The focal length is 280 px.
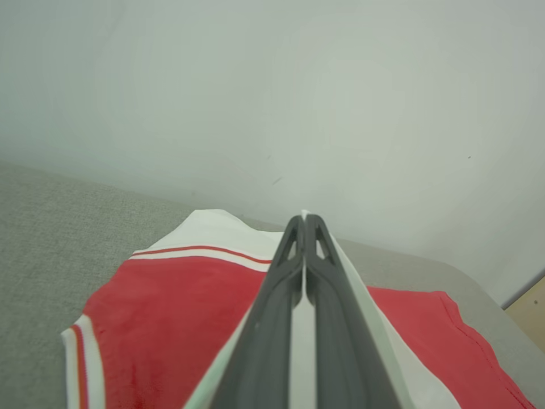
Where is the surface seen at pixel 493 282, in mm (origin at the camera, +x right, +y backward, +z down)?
(774, -864, 273)

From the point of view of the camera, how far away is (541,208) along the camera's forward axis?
0.689m

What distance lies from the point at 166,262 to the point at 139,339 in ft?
0.217

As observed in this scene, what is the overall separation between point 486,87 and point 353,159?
0.918 feet

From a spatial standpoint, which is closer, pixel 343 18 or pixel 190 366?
pixel 190 366

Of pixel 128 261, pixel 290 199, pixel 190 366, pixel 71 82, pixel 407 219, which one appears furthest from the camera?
pixel 407 219

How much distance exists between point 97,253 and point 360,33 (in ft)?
1.369

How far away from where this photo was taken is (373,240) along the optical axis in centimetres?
61.6

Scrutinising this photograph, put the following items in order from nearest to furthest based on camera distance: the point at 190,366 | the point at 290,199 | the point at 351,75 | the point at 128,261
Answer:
1. the point at 190,366
2. the point at 128,261
3. the point at 351,75
4. the point at 290,199

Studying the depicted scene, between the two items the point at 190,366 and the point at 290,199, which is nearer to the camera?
the point at 190,366

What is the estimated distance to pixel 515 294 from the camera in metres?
0.970

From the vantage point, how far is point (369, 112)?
0.452m

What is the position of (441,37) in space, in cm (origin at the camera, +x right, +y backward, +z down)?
(26.4, -40.7, -26.4)

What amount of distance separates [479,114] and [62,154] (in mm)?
703

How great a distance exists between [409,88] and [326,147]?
16.9 centimetres

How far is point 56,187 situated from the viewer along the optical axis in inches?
9.90

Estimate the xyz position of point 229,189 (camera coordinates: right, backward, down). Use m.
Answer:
(-0.071, -0.473, -0.025)

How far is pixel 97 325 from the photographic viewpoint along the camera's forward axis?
157 mm

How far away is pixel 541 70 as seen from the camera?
460 millimetres

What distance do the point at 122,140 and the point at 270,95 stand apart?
0.216 meters

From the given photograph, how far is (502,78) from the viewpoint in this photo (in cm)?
45.9

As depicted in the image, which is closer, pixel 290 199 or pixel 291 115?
pixel 291 115

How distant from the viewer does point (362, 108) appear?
0.447 meters
